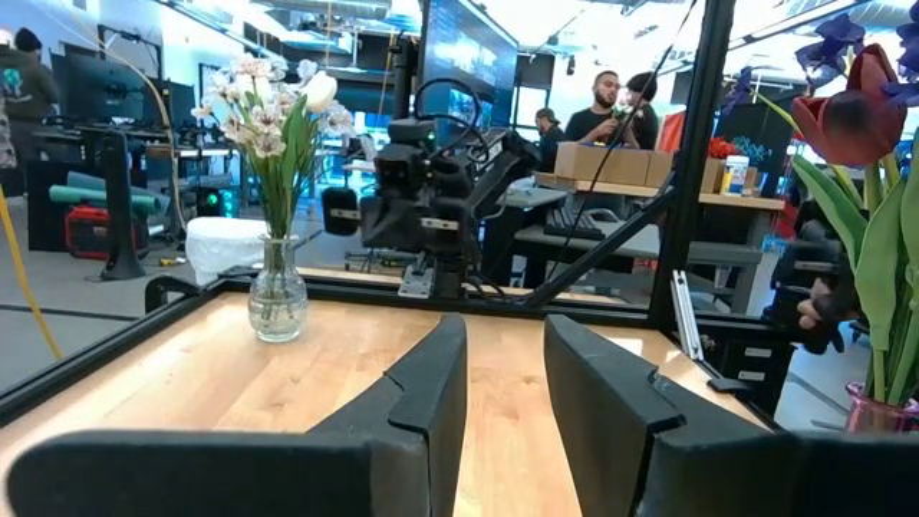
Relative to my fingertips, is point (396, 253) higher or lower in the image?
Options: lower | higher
higher
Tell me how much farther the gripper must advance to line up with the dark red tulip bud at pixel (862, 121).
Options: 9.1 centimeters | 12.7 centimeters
12.7 centimeters
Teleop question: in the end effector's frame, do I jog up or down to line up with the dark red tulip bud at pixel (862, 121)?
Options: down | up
up
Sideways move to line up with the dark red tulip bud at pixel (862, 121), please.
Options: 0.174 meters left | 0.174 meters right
0.174 meters right
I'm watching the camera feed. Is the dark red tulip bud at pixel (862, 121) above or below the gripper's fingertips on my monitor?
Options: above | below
above
